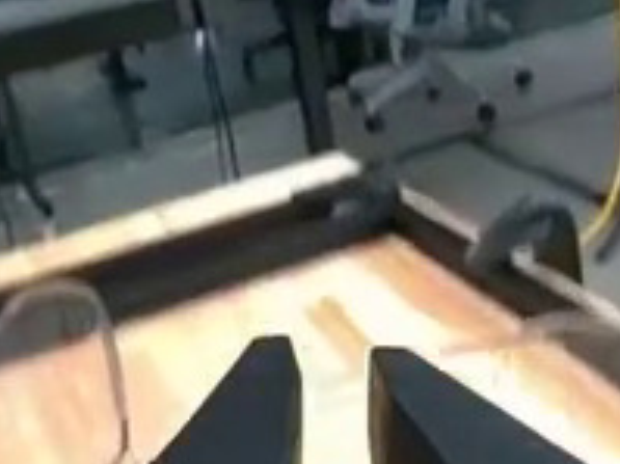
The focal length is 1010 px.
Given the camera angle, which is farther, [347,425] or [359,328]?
[359,328]

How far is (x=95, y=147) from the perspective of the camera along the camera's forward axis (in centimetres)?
369.4

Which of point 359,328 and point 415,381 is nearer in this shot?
point 415,381

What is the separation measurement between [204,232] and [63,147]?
304.2 cm

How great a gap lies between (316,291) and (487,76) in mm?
3097

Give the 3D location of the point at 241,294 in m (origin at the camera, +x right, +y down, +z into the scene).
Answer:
(-0.045, 0.040, 0.649)

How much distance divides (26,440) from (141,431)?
6.3 cm

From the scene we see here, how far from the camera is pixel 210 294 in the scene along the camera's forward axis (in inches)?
25.81

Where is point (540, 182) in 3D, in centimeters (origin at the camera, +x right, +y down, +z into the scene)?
(66.3, -14.5, 295.2)

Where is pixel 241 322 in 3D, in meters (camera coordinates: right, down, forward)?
(-0.042, 0.055, 0.613)

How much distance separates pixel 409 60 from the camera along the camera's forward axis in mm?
3569

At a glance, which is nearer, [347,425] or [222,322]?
[347,425]

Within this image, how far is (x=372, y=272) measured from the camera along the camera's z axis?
64.5cm

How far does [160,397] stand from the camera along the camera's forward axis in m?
0.551

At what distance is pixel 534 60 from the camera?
3.699 meters

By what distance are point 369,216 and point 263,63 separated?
3.034 metres

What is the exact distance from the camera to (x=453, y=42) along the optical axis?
143.31 inches

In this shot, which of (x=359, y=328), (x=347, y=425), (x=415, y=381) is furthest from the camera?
(x=359, y=328)

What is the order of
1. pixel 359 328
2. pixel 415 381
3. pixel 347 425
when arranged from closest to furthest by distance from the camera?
pixel 415 381, pixel 347 425, pixel 359 328

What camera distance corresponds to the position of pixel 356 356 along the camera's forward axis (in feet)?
1.823

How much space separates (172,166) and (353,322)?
9.767ft

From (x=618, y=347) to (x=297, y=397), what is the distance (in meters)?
0.450

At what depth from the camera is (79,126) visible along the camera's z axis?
3.634 meters
